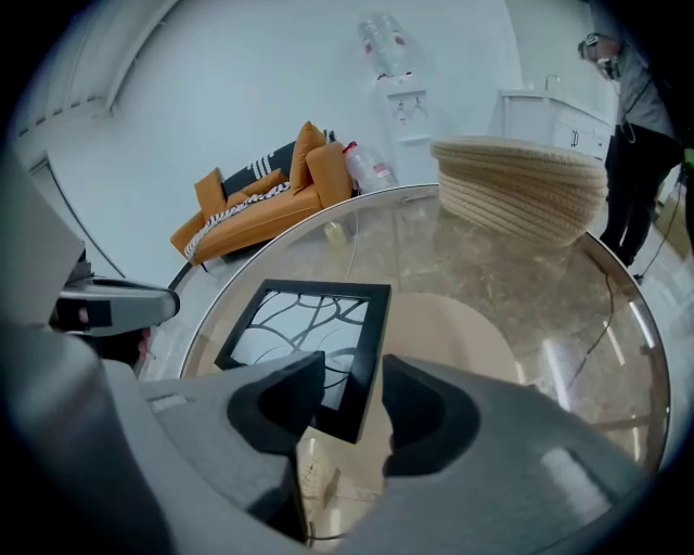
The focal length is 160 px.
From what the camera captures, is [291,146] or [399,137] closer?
[399,137]

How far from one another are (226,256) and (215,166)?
95.3 cm

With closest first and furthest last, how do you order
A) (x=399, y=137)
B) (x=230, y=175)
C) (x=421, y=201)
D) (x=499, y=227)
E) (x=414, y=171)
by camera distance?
(x=499, y=227)
(x=421, y=201)
(x=399, y=137)
(x=414, y=171)
(x=230, y=175)

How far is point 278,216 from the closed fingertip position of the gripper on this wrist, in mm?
961

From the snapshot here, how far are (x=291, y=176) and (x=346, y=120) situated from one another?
2.201ft

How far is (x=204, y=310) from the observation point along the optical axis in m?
1.06

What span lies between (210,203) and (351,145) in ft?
4.90

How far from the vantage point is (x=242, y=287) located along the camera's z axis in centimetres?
25.7

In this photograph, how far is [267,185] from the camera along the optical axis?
1.11 metres

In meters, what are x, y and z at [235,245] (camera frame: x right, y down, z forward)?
(-0.861, -0.201, 1.085)

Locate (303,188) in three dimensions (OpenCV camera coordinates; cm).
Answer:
(-26.1, -46.6, 83.4)

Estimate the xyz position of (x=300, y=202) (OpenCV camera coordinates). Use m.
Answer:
(-0.266, -0.378, 0.829)

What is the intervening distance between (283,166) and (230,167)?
0.63 m

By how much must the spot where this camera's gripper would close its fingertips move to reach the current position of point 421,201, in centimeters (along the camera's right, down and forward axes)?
(14.4, -19.1, 18.4)

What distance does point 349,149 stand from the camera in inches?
39.15

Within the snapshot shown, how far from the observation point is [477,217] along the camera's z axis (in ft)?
0.52

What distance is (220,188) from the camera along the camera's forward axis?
129.3 cm

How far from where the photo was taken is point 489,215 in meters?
0.14

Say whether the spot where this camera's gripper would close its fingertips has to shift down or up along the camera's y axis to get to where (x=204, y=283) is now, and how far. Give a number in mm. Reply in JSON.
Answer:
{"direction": "down", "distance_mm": 63}

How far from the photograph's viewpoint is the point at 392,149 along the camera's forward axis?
0.93 m

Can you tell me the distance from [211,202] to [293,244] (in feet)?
5.84

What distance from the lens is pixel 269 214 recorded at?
88.6 centimetres

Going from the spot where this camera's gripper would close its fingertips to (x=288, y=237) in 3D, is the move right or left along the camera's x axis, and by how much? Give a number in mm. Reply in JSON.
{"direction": "left", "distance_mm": 109}

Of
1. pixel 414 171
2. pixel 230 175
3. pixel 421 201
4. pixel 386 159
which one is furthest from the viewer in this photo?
pixel 230 175

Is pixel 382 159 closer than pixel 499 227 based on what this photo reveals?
No

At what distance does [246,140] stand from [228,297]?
160.3 cm

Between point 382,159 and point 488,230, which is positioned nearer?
point 488,230
